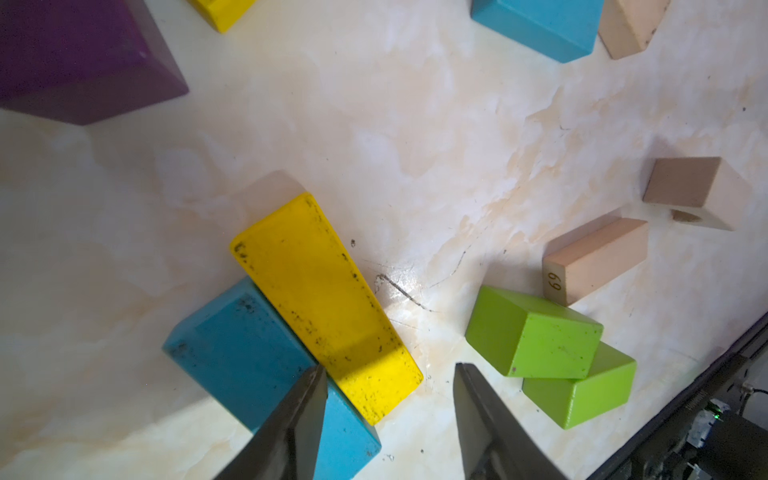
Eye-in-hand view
The straight-line distance between the gripper tips and the teal block near column 553, row 25 is 14.6 centimeters.
The lateral offset of the yellow bar near column 292, row 254 from the gripper fingertips is 3.1 centimeters to the left.
The remaining forward travel before the fingers are even with the yellow bar near column 292, row 254 is 1.3 centimeters.
